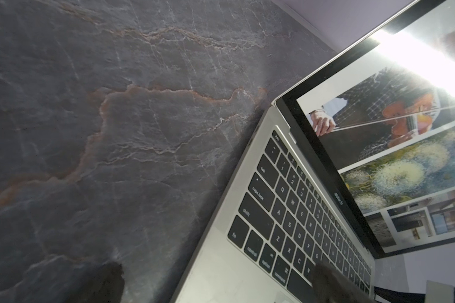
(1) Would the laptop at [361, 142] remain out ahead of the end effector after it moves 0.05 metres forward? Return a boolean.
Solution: True
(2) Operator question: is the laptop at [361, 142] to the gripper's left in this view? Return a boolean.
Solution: False
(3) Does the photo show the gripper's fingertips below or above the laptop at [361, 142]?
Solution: Below
